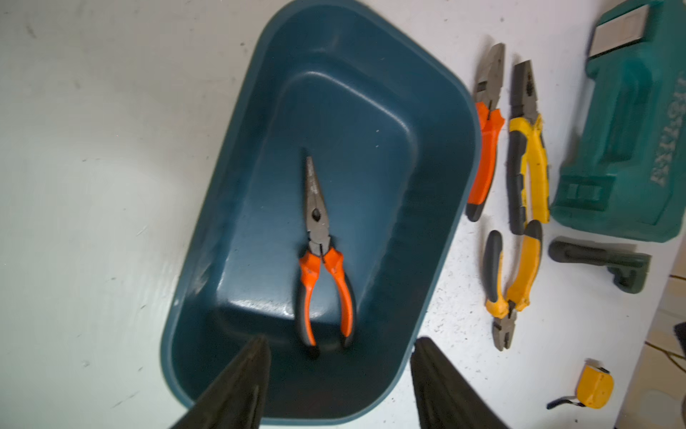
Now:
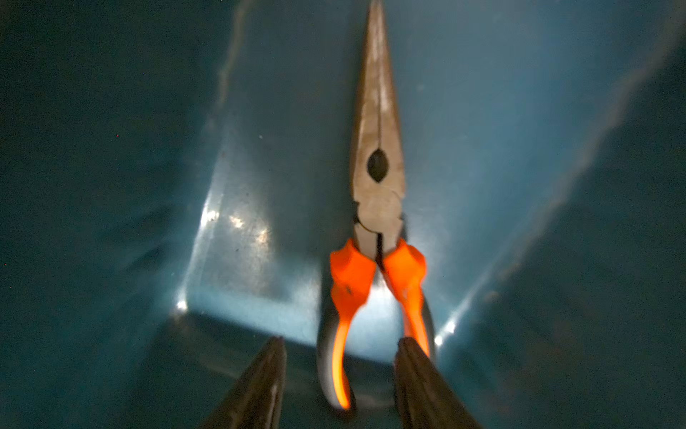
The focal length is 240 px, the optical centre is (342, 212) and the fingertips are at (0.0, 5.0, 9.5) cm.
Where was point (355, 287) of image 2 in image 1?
[312, 270]
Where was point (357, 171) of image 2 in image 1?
[308, 218]
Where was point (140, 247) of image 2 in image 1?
[207, 264]
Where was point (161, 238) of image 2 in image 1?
[215, 260]
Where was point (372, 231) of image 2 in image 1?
[317, 243]
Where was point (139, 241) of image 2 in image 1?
[210, 260]
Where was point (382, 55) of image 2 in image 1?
[313, 174]
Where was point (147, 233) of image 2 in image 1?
[213, 257]
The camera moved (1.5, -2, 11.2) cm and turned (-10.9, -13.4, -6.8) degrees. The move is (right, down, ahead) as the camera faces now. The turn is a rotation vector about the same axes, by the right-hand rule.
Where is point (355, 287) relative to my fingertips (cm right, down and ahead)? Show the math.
In image 1: (312, 270)
Lens distortion: small
Without the rotation = (312, 270) rotated by (10.9, 13.4, 6.8) degrees = (365, 223)
Parallax in y = 223 - 287 = -64 px
Pixels from centre = 223 - 212 = 11 px
Depth = (focal length × move down - pixels from centre × move ahead) / parallax = (240 × (-2) - 11 × 11.2) / (-64) = (-480 - 123.2) / (-64) = -603.2 / (-64) = 9.4 cm
Right of the camera ≈ 0.5 cm
Down from the camera ≈ 2.7 cm
Offset = (right, down, depth) - fingertips = (0.5, 2.7, 9.4) - (0.0, 5.0, 9.5) = (0.5, -2.3, -0.1) cm
Between the fingers? no
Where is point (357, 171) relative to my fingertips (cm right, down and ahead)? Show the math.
In image 1: (308, 218)
Lens distortion: small
Without the rotation = (308, 218) rotated by (10.9, 13.4, 6.8) degrees = (367, 171)
Parallax in x = 367 - 357 = 10 px
Pixels from centre = 367 - 342 = 25 px
Depth = (focal length × move right - pixels from centre × move ahead) / parallax = (240 × 1.5 - 25 × 11.2) / 10 = (360 - 280) / 10 = 80 / 10 = 8.0 cm
Right of the camera = (x - centre x) × depth / focal length = (357 - 342) × 8.0 / 240 = 0.5 cm
Down from the camera = (y - centre y) × depth / focal length = (171 - 212) × 8.0 / 240 = -1.4 cm
Offset = (right, down, depth) - fingertips = (0.5, -1.4, 8.0) - (0.0, 5.0, 9.5) = (0.5, -6.4, -1.5) cm
Between the fingers? no
